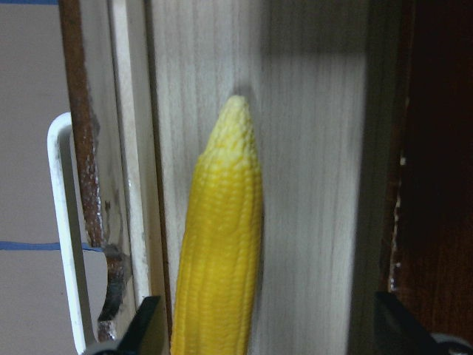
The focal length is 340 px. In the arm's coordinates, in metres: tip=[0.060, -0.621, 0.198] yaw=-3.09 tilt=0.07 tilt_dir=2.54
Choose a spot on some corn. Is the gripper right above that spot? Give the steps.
Corn: pixel (222, 245)
Going straight down, the gripper lands at: (255, 264)
Gap right in the picture ≈ -0.018 m
Gap up in the picture ≈ 0.015 m
Picture right, in the arm's axes = (cos(yaw), sin(yaw)) = (cos(-3.09), sin(-3.09)) = (-0.999, -0.052)
Picture up, in the arm's axes = (-sin(yaw), cos(yaw)) = (0.052, -0.999)
Move = gap right · picture right + gap up · picture up = -0.018 · (-0.999, -0.052) + 0.015 · (0.052, -0.999) = (0.019, -0.014) m
Goal = tip + move = (0.060, -0.621) + (0.019, -0.014) = (0.079, -0.635) m
Distance to move = √(0.019² + (-0.014)²) = 0.024 m
Lined up (within 0.02 m)? 0.024 ≥ 0.02, so no
